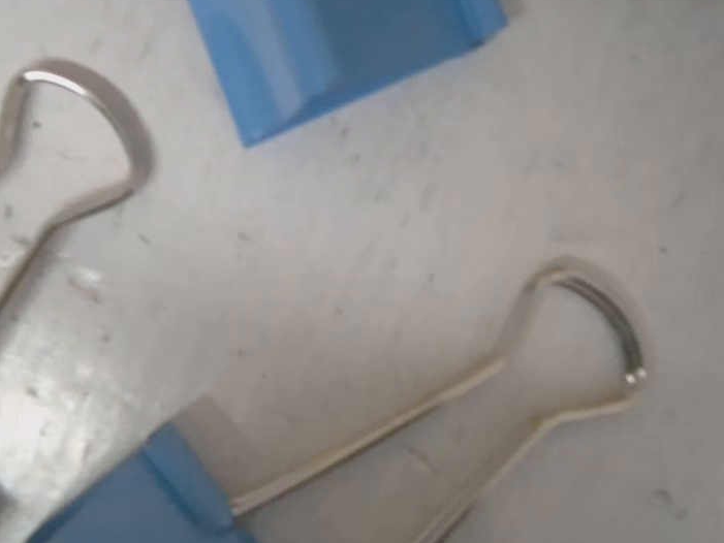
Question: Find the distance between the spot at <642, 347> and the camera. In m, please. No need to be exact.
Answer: 0.10m

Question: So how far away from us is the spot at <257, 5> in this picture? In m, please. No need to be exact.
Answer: 0.07m

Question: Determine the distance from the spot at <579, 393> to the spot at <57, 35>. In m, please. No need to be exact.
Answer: 0.08m

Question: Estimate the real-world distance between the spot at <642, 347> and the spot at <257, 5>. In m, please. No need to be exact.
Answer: 0.06m

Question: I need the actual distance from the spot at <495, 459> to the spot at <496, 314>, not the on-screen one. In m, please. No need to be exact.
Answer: 0.02m

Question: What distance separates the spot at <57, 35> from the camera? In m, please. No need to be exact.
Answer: 0.08m

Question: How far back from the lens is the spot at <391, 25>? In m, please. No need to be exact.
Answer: 0.07m

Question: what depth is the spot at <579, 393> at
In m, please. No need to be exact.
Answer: 0.10m

